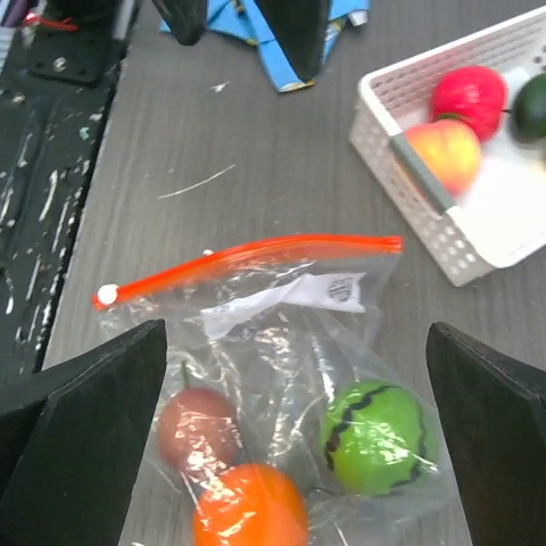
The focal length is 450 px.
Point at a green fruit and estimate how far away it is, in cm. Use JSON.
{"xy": [377, 431], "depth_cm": 29.8}
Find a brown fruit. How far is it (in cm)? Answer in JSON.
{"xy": [199, 443], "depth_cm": 30.1}
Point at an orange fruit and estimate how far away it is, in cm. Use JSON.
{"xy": [253, 506], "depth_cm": 28.0}
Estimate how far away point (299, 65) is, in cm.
25.5
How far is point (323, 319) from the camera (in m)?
0.400
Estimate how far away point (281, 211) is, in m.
0.433
